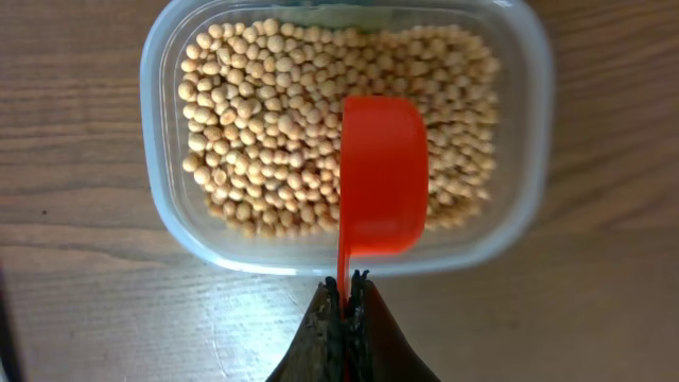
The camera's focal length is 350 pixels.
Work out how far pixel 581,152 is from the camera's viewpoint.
The camera is separated from pixel 581,152 by 8.6 in.
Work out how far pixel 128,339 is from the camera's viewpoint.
The camera is separated from pixel 128,339 by 8.7 in.
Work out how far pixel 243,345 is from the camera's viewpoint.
The camera is separated from pixel 243,345 by 8.9 in.
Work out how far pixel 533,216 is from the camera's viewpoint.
The camera is separated from pixel 533,216 by 8.8 in.
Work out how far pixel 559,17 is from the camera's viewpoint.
The camera is separated from pixel 559,17 by 8.0 in.
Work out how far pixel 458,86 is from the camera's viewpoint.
The camera is separated from pixel 458,86 by 6.1 in.
